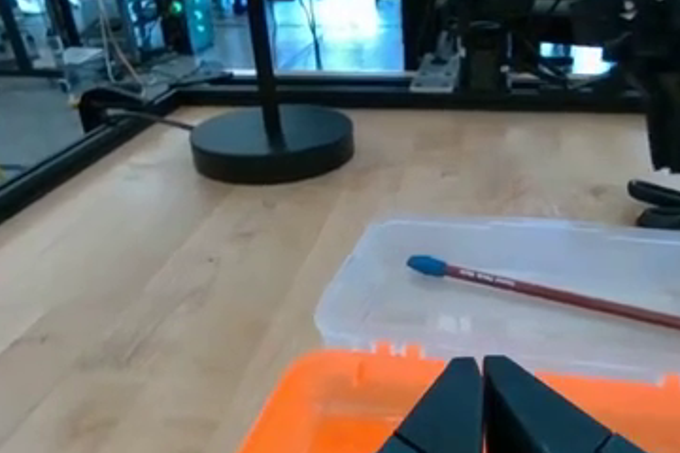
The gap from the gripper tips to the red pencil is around 27cm.
